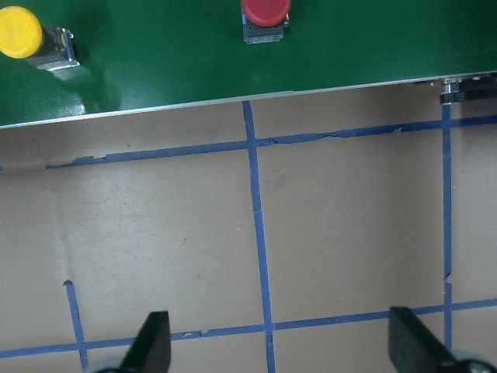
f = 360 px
Does nudging the red button @ (265, 12) on its right side, as the camera sees it, move it closer or farther, relative to the yellow button @ (19, 33)?
Answer:
closer
Is the yellow button @ (19, 33)'s pixel column index in the image lower than the red button @ (265, 12)'s?
Answer:
yes
